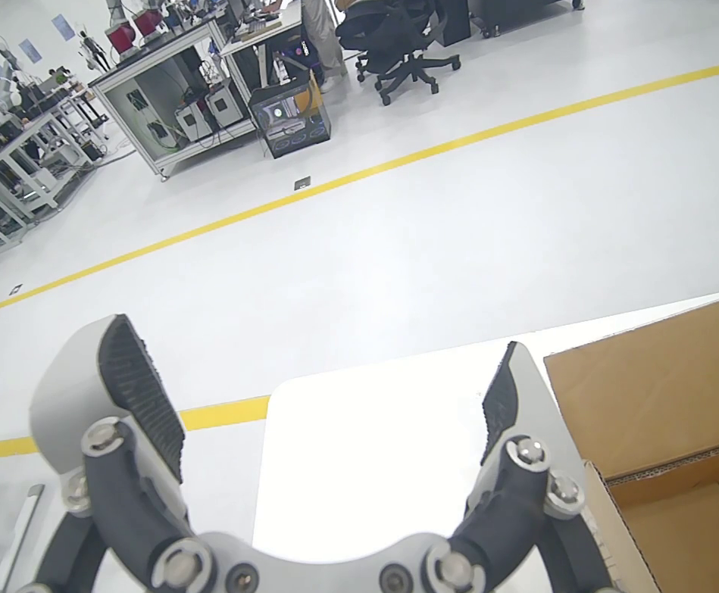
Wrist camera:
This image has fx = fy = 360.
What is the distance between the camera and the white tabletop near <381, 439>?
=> 55.5 cm
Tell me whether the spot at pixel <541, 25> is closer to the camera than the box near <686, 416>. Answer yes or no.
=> no
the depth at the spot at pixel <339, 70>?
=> 346.8 cm
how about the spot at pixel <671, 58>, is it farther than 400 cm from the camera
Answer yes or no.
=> no
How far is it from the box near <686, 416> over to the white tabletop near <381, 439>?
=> 36.7 cm
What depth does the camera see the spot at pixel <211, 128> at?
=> 301.5 cm
